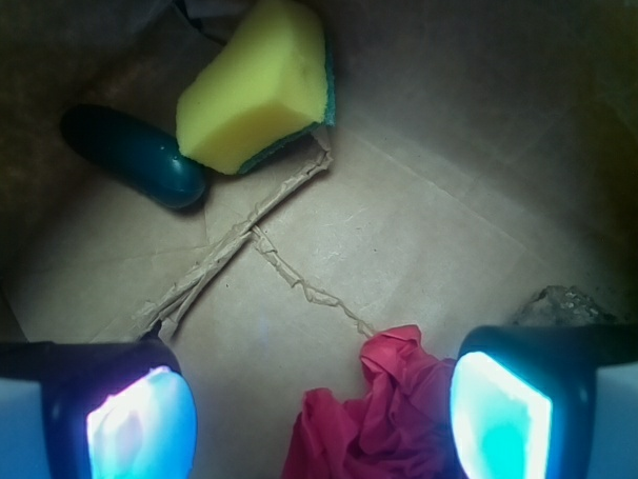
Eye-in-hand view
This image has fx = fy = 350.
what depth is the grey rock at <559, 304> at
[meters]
About 0.104 m.

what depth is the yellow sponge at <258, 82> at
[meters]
About 0.103 m.

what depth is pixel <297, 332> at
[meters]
About 0.128 m.

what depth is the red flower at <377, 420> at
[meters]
About 0.086 m.

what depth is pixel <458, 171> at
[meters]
About 0.137 m.

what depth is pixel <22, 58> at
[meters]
About 0.118 m.

